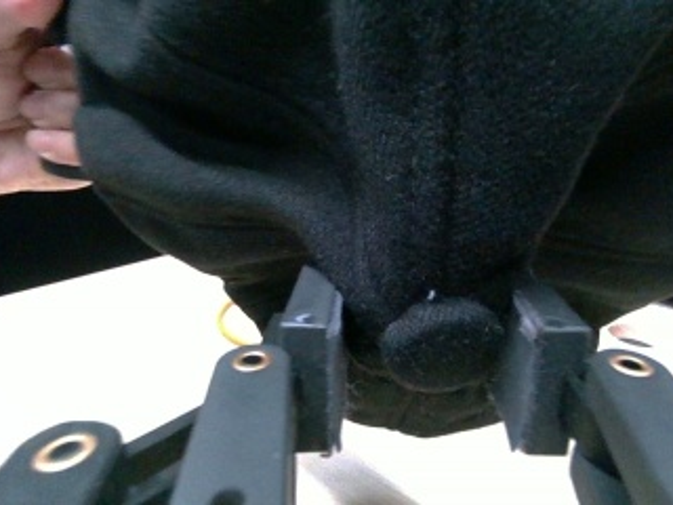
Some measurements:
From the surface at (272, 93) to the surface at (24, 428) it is 35 centimetres.
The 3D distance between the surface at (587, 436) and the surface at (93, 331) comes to 49 centimetres.
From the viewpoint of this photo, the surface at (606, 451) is 6 centimetres away.
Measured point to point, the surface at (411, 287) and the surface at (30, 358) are 44 centimetres apart.
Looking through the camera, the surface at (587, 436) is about 7 centimetres away.
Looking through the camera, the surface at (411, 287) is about 10 centimetres away.
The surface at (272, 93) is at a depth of 10 centimetres.
